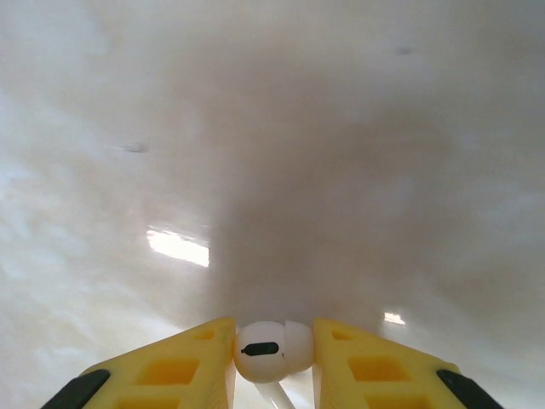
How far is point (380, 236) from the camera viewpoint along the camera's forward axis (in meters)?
0.090

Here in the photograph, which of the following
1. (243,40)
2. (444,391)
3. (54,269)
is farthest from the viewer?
(54,269)

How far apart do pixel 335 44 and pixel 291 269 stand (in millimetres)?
59

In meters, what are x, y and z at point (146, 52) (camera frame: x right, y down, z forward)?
(-0.032, -0.040, 0.085)

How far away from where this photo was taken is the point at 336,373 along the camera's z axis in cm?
6.3

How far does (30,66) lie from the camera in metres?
0.089

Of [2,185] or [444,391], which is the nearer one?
[444,391]

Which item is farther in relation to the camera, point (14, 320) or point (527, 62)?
point (14, 320)

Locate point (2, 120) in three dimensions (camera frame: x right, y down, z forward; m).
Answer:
(-0.077, -0.025, 0.094)

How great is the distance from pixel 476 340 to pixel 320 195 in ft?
0.201

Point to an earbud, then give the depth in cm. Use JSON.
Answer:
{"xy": [266, 349], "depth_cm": 8.2}

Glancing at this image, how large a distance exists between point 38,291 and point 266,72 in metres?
0.100

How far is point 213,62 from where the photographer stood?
84mm

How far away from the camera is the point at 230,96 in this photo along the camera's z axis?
85 millimetres

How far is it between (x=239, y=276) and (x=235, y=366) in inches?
0.95

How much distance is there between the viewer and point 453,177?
3.30 inches

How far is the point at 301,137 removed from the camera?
3.38 inches

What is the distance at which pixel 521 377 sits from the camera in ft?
0.313
